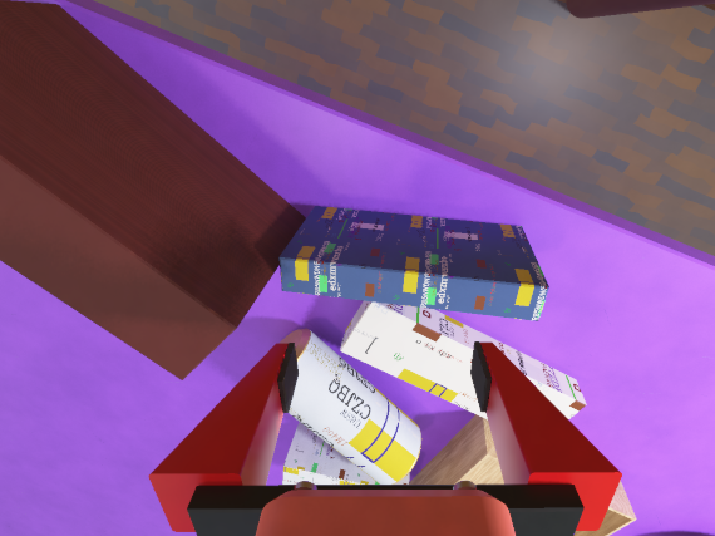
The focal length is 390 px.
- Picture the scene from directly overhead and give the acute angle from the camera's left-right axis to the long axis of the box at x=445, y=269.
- 1°
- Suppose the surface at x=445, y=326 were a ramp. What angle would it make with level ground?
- 90°
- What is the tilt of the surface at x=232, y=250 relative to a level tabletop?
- 90°
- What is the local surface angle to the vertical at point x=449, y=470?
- 0°
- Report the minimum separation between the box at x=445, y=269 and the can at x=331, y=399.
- 0.072 metres
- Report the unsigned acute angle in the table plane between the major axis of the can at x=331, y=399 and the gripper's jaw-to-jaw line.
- 48°
